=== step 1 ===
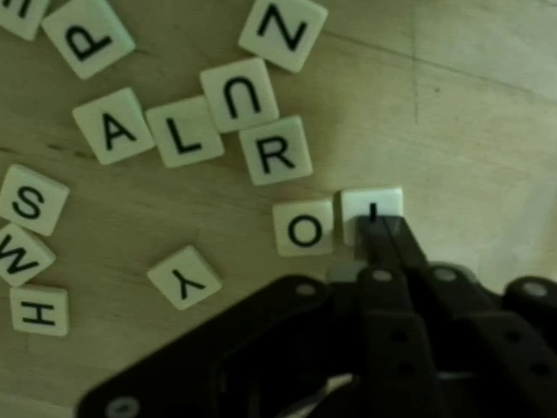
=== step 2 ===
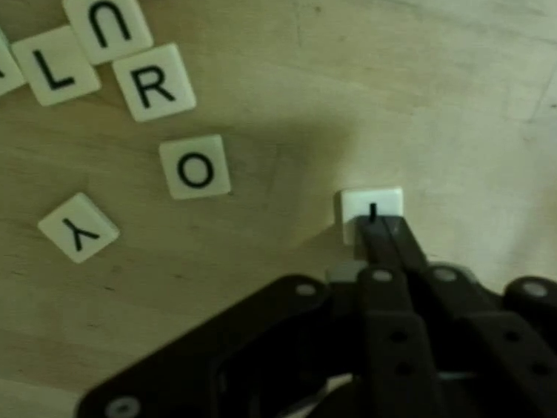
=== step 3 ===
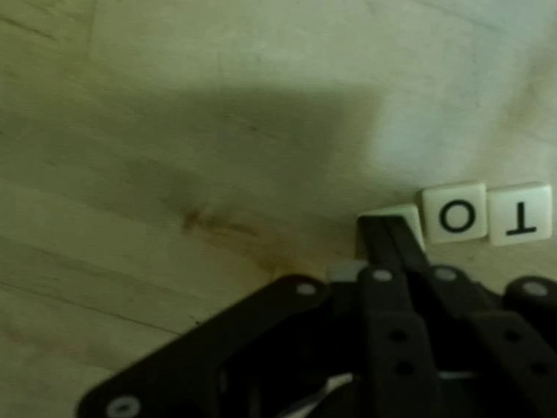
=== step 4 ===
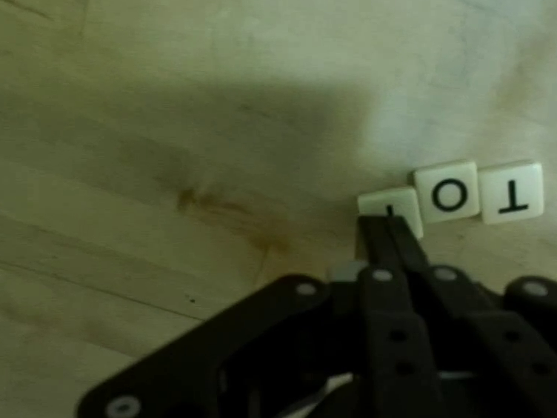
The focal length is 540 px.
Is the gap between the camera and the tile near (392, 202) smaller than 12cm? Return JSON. {"answer": false}
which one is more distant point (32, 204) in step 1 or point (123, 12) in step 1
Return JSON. {"answer": "point (32, 204) in step 1"}
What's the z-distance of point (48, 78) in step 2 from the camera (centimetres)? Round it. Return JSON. {"answer_cm": 15}
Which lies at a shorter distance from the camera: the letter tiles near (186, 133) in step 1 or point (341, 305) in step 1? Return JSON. {"answer": "point (341, 305) in step 1"}
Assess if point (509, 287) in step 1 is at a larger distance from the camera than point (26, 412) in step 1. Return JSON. {"answer": false}
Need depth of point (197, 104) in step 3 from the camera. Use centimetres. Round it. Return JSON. {"answer_cm": 16}
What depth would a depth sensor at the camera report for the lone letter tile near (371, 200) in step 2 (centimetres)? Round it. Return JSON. {"answer_cm": 17}
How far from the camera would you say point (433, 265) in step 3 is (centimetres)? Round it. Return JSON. {"answer_cm": 13}
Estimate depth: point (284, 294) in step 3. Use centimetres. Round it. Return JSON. {"answer_cm": 12}
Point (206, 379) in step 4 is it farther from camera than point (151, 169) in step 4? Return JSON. {"answer": false}
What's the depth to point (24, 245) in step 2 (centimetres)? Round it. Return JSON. {"answer_cm": 18}
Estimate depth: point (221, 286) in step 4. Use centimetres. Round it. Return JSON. {"answer_cm": 20}
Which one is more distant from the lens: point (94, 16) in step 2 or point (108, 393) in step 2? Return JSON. {"answer": "point (94, 16) in step 2"}
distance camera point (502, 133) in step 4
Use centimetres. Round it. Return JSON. {"answer_cm": 16}
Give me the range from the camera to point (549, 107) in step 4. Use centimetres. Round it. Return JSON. {"answer_cm": 16}
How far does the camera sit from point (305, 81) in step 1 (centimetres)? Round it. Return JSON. {"answer_cm": 15}
